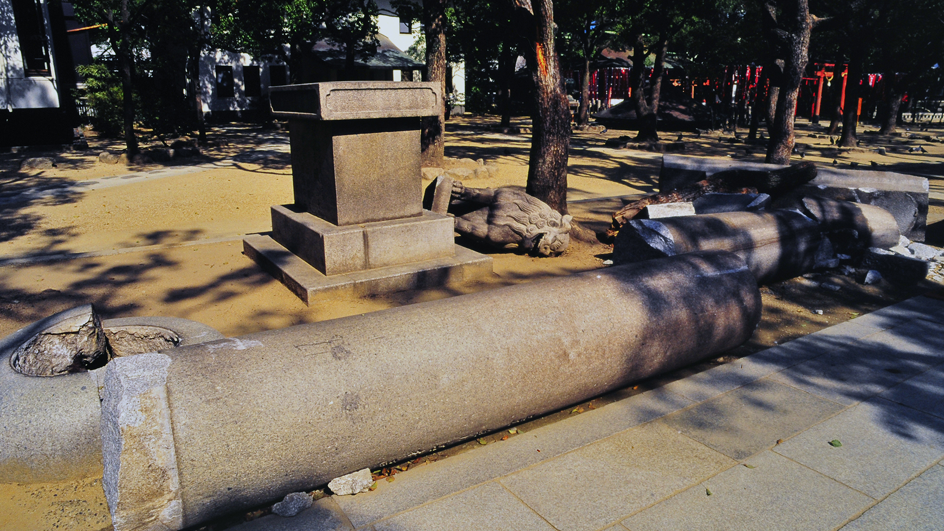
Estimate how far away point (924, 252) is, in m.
6.988
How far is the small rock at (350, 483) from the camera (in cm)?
281.1
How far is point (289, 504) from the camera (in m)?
2.666
